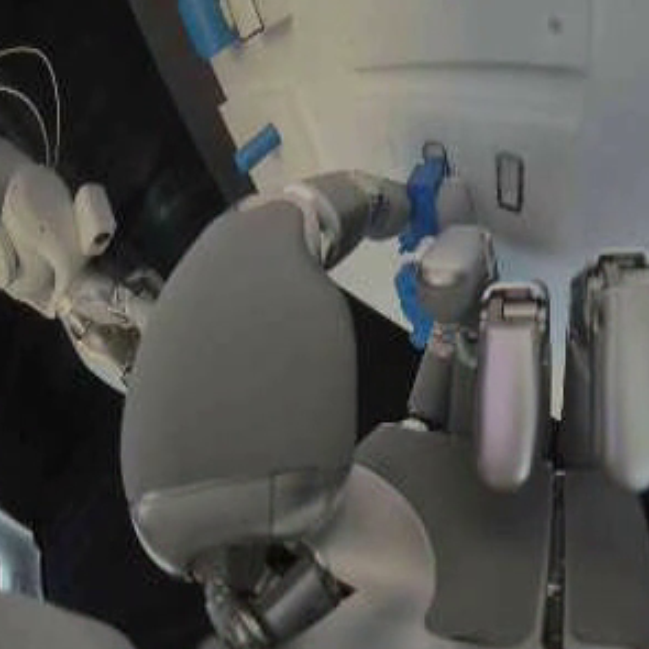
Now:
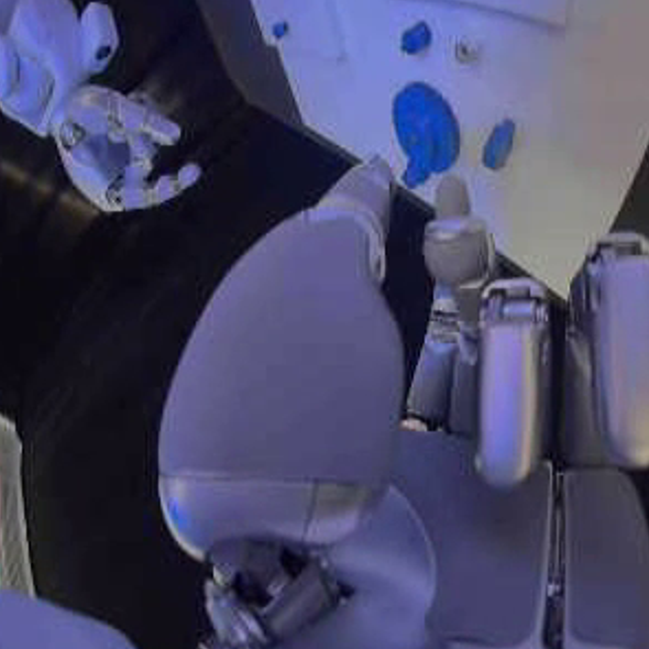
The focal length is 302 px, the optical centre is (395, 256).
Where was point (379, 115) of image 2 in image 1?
[383, 283]
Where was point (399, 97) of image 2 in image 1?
[401, 282]
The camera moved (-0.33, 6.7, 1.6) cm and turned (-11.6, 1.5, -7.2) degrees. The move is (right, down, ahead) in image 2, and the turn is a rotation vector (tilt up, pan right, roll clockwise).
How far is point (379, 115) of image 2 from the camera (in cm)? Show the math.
In image 1: (383, 283)
Lens distortion: too large to triangulate
Depth ≈ 27.4 cm
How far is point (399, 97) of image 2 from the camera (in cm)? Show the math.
In image 1: (401, 282)
Lens distortion: too large to triangulate
Depth ≈ 22.2 cm
